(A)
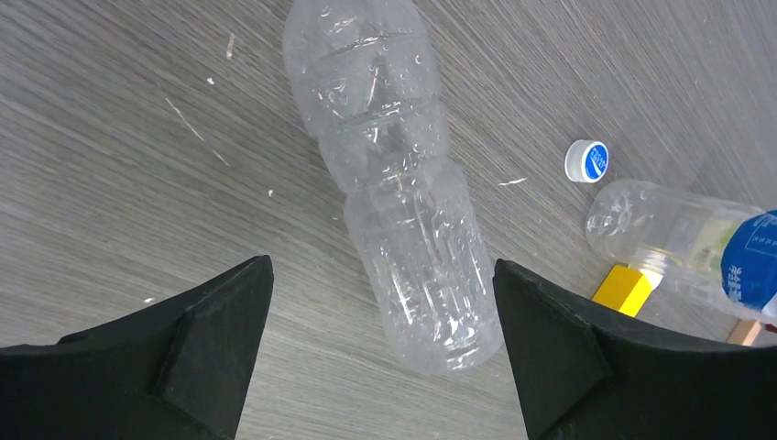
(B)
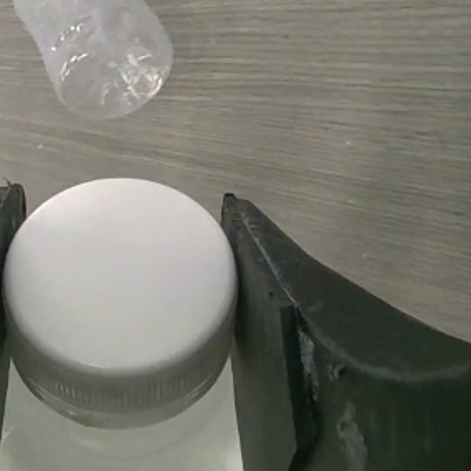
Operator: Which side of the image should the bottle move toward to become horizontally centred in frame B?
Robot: right
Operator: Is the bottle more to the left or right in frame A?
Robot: right
